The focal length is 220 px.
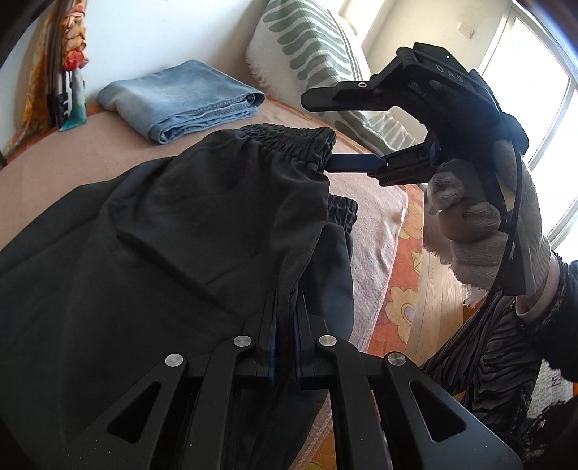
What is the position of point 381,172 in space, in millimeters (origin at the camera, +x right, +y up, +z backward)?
(89, 60, -183)

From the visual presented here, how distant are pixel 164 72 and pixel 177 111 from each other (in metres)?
0.23

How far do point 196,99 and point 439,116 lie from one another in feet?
1.10

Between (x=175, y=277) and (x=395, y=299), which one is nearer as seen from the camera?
(x=175, y=277)

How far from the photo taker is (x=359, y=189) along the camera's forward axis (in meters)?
0.32

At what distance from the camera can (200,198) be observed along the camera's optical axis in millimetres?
158

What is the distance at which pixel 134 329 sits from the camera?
0.10 metres

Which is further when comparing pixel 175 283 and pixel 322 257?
pixel 322 257

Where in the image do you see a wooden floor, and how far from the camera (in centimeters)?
(433, 289), 80.4 centimeters

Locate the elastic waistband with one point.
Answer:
(289, 135)

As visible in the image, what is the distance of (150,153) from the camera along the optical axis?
220 millimetres

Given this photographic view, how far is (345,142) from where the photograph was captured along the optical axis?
440mm

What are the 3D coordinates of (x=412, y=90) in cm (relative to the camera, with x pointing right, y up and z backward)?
(6.9, 7.9, -8.5)

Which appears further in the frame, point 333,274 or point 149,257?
point 333,274

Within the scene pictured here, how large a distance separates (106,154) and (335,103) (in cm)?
26.6

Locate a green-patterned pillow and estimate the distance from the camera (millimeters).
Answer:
[311, 54], 449 millimeters

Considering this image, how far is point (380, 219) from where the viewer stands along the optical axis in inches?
11.35

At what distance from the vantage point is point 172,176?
0.16m

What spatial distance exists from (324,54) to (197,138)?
1.503 feet

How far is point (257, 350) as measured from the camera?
7.3 cm
